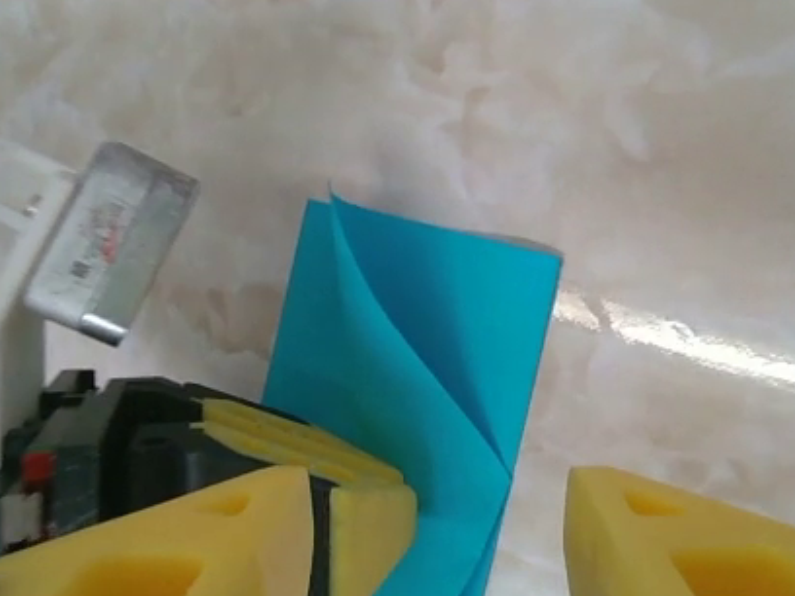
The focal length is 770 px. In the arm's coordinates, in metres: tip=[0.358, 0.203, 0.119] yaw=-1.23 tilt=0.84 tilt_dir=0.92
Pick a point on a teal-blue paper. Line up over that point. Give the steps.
Teal-blue paper: pixel (435, 341)
Going straight down, the gripper lands at: (673, 442)
Error right in the picture ≈ -0.066 m
Error up in the picture ≈ 0.027 m
Picture right, in the arm's axes = (cos(yaw), sin(yaw)) = (cos(-1.23), sin(-1.23)) = (0.334, -0.942)
Picture up, in the arm's axes = (-sin(yaw), cos(yaw)) = (0.942, 0.334)
Move = error right × picture right + error up × picture up = -0.066 × (0.334, -0.942) + 0.027 × (0.942, 0.334) = (0.003, 0.071) m
New position = tip + move = (0.358, 0.203) + (0.003, 0.071) = (0.361, 0.274) m
Length of the move = √(0.003² + 0.071²) = 0.071 m
Lined up already (within 0.02 m)? 0.071 ≥ 0.02, so no
